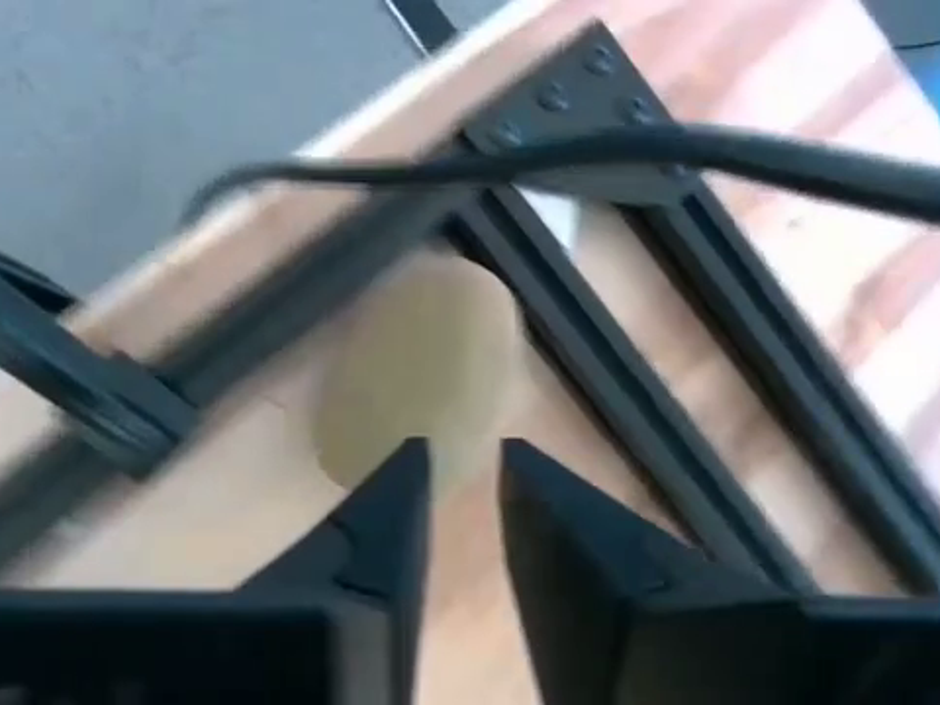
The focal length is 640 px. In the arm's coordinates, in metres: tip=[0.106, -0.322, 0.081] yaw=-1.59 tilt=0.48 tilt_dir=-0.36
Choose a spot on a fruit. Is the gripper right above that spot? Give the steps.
Fruit: at (406, 382)
Going straight down, the gripper lands at: (390, 439)
Offset right in the picture ~ 0.001 m
Offset up in the picture ~ 0.017 m
Picture right, in the arm's axes = (cos(yaw), sin(yaw)) = (cos(-1.59), sin(-1.59)) = (-0.019, -1.000)
Picture up, in the arm's axes = (-sin(yaw), cos(yaw)) = (1.000, -0.019)
Move = offset right * picture right + offset up * picture up = 0.001 * (-0.019, -1.000) + 0.017 * (1.000, -0.019) = (0.017, -0.001) m
Goal = tip + move = (0.106, -0.322) + (0.017, -0.001) = (0.123, -0.323) m
Distance to move = sqrt(0.017**2 + (-0.001)**2) = 0.017 m
Lined up (within 0.02 m)? 0.017 < 0.02, so yes
